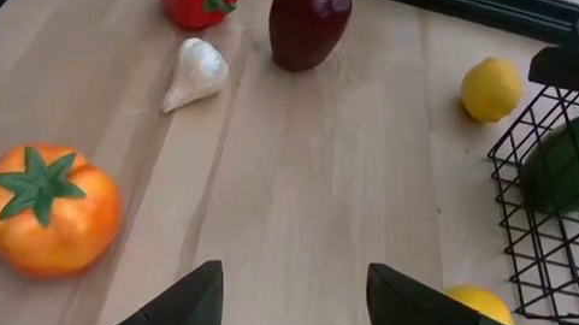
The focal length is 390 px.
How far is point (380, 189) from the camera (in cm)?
33.0
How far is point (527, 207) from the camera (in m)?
0.349
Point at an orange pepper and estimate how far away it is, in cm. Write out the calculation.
Location: (46, 210)
Edges: (0, 254), (90, 165)
Size in pixels = √((90 − 0)² + (254 − 165)²) = 127 px
Actual size ≈ 6.7 cm
Depth = focal length × actual size ÷ size in pixels = 390 × 6.7 ÷ 127 = 20.6 cm
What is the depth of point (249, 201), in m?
0.301
